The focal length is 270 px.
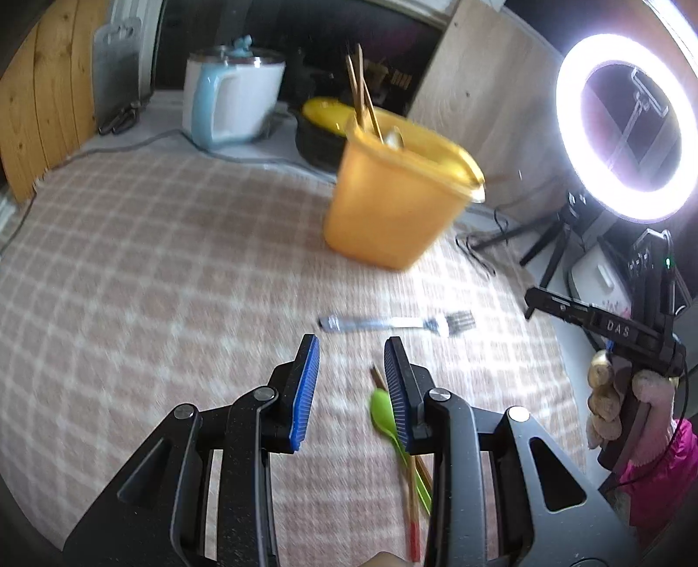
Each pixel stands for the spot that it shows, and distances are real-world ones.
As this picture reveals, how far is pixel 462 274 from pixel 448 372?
6.20 inches

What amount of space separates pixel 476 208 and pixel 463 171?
11.97 inches

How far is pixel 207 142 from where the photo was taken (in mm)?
317

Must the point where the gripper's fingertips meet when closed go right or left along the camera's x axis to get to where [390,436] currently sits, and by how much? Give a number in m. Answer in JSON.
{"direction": "right", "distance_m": 0.034}

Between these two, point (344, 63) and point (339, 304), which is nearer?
point (339, 304)

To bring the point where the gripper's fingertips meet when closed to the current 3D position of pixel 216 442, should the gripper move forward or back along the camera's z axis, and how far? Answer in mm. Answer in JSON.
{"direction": "back", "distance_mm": 69}

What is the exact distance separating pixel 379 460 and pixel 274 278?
7.50 inches

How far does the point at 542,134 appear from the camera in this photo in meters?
0.420

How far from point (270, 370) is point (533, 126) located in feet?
2.103

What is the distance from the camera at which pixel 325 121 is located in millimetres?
339

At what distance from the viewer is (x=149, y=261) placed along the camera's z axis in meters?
0.211

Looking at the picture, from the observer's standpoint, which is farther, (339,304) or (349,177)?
(339,304)

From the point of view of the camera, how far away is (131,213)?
9.09 inches

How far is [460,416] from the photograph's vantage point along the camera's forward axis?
0.212ft

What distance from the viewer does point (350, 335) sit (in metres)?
0.245

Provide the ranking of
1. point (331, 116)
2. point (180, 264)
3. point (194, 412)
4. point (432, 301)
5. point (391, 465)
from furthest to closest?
point (331, 116) → point (432, 301) → point (180, 264) → point (391, 465) → point (194, 412)

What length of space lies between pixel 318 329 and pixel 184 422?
180mm

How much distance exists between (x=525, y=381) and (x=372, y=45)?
2.111ft

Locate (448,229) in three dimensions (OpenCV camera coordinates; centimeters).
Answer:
(16.2, -7.7, 41.9)

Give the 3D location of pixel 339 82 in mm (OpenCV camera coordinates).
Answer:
(-23, -413, 465)

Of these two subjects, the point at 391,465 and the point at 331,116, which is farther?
the point at 331,116

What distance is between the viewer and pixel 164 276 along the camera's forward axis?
0.689 feet

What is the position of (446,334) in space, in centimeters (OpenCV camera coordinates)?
(10.8, 6.5, 28.5)

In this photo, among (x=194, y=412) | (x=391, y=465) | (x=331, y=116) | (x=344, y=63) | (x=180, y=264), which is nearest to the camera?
(x=194, y=412)

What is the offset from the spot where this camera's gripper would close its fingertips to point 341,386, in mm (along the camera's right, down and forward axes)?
(-7, 58, 82)

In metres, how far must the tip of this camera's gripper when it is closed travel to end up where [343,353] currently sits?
0.107

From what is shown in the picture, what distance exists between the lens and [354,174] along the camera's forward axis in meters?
0.223
